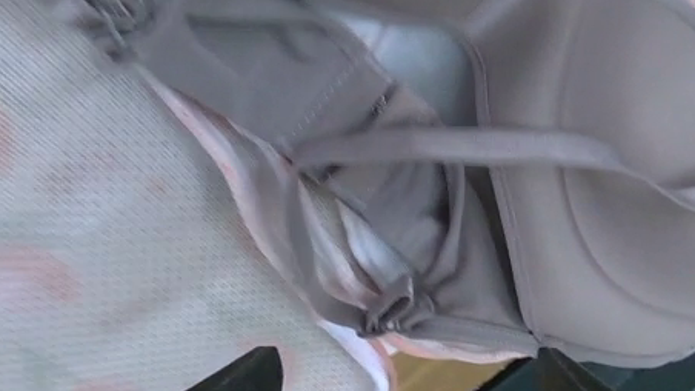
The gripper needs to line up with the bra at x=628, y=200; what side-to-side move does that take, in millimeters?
right by 74 millimeters

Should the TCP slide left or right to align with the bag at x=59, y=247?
left

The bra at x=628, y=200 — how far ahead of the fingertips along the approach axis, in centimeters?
7.3 centimeters

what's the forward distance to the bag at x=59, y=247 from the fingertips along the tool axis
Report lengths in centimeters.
3.7 centimeters

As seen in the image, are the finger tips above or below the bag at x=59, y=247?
below

